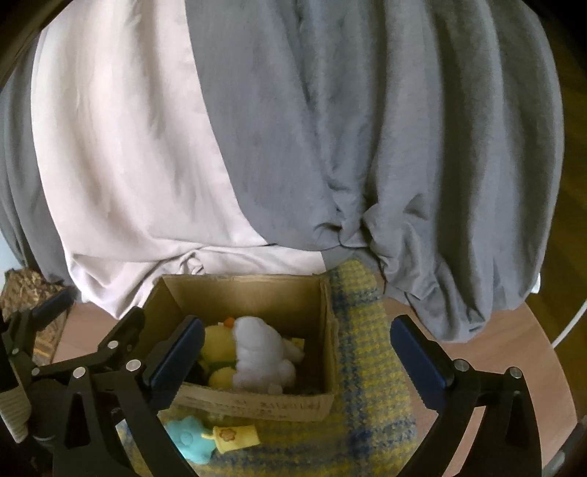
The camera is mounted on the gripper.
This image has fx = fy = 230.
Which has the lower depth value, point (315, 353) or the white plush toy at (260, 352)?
The white plush toy at (260, 352)
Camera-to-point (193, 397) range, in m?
0.193 m
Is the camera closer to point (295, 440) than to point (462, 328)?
Yep
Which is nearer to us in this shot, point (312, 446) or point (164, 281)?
Point (312, 446)
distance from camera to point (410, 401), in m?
0.254 m
